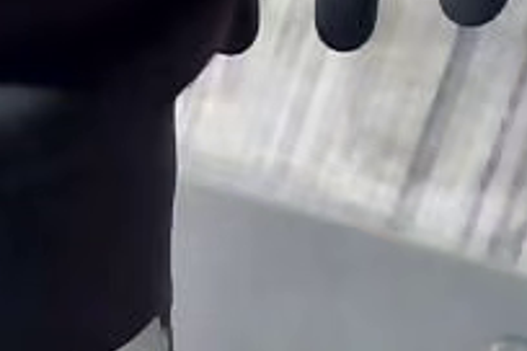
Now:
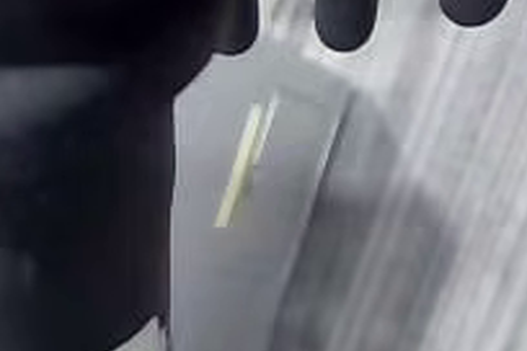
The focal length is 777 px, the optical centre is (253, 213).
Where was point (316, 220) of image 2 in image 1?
out of view
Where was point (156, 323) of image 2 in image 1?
on the gripper
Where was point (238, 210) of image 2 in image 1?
out of view
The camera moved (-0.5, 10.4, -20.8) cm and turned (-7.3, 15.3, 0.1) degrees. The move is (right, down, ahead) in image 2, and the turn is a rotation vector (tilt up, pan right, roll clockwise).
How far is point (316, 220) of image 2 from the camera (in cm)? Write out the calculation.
Match in image 1: out of view, so can't triangulate
Estimated depth ≈ 70.2 cm
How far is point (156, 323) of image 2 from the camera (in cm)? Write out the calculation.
Match in image 1: it moves with the camera, so can't triangulate
Estimated depth ≈ 6.9 cm
